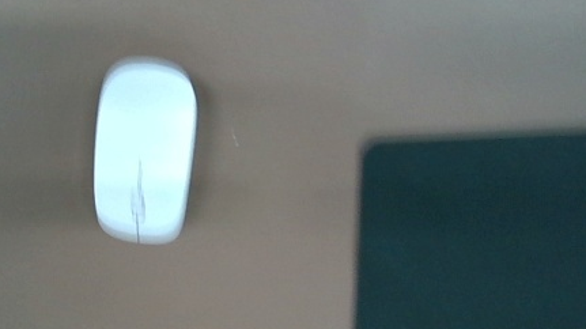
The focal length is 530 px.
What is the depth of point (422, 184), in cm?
33.7
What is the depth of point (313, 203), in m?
0.34
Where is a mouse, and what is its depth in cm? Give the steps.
Position in the image: (144, 173)
Opposite edges: (134, 242), (153, 60)
Size in the image = sqrt((153 - 134)^2 + (242 - 60)^2) = 183 px
Actual size ≈ 12.0 cm
Distance = focal length * actual size / size in the image = 530 * 12.0 / 183 = 34.8 cm
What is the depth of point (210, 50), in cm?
30.9
